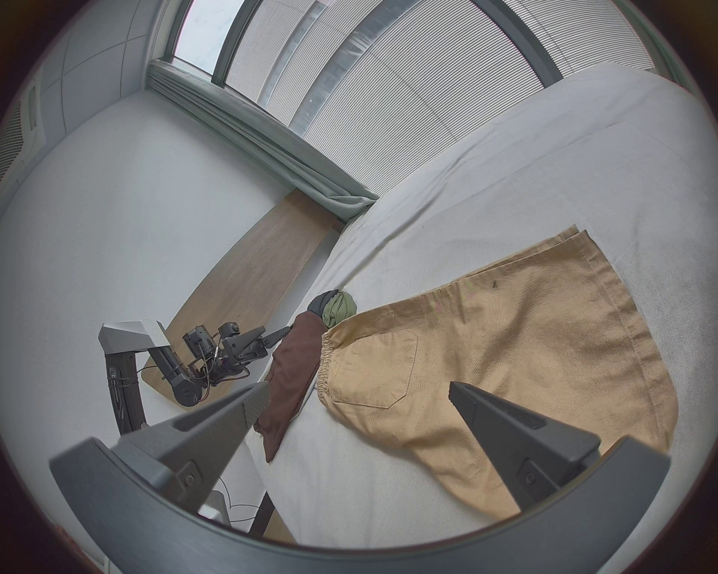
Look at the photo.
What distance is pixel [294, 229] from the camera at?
Roughly 118.8 cm.
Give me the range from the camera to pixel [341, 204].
Roughly 122.9 cm.
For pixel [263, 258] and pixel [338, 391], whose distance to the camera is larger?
Pixel [263, 258].
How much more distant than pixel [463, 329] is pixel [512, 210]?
Roughly 5.6 cm.
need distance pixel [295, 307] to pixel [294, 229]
Roughly 50.6 cm.
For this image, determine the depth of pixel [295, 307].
Roughly 106.0 cm.
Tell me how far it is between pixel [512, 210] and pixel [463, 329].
Roughly 24.2 cm.
